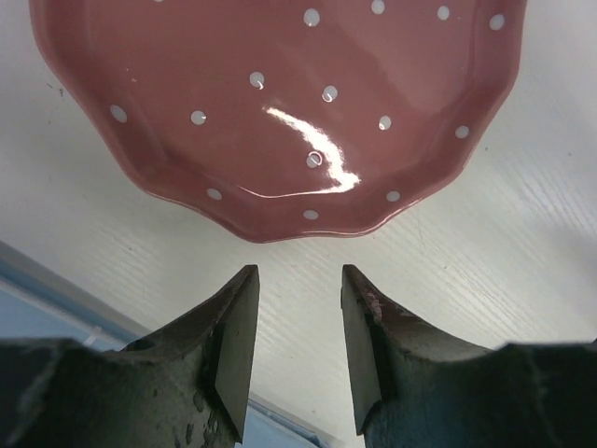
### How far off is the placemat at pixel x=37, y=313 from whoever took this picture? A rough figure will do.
16 centimeters

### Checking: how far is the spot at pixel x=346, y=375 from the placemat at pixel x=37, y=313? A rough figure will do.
16 centimeters

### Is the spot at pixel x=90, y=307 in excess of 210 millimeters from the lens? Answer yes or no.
no

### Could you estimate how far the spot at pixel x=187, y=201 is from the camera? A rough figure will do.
15 centimeters

